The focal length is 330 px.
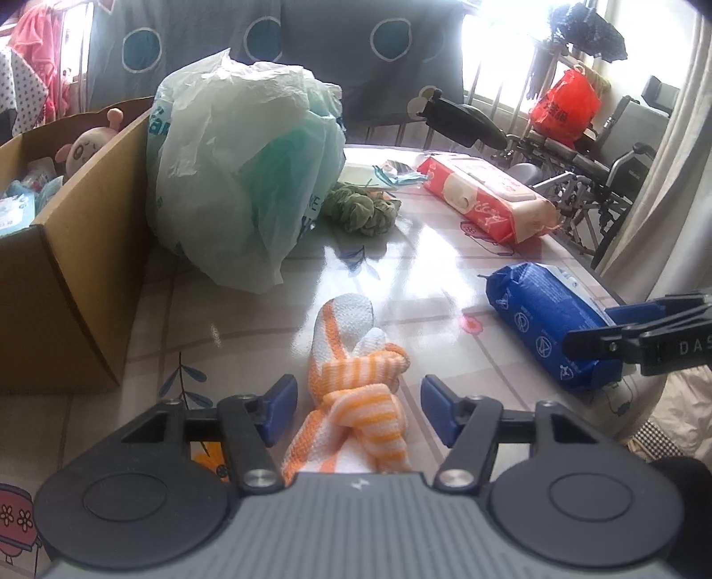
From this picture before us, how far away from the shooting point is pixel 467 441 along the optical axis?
2.96 inches

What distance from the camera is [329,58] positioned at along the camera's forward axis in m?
1.138

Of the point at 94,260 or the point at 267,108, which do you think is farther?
the point at 267,108

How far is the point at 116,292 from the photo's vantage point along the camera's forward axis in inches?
6.85

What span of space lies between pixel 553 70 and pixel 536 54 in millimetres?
143

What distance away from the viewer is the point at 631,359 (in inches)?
5.84

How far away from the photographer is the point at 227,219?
0.189 metres

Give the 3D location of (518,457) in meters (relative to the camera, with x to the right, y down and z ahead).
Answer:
(0.099, 0.093, 0.174)

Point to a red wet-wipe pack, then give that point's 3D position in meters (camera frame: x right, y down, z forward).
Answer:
(484, 196), at (0.163, -0.144, 0.394)

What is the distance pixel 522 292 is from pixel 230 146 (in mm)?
243

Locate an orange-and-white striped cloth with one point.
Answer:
(356, 392)

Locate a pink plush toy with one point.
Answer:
(89,147)

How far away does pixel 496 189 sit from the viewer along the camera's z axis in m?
0.402

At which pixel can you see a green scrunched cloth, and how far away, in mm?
[360, 209], 325 mm

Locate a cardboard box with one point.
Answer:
[66, 267]

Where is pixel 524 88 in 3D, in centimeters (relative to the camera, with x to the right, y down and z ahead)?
(92.7, -122.7, 139.5)

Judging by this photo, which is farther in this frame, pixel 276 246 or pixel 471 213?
pixel 471 213

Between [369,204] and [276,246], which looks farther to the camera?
[369,204]

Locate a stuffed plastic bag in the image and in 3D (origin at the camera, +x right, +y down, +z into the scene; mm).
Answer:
(240, 177), at (-74, -80, 185)

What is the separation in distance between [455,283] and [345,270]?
10.7 centimetres

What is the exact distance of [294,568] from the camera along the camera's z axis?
38mm

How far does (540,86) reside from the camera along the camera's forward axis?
1.374 metres

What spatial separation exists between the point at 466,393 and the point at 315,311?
0.126 meters
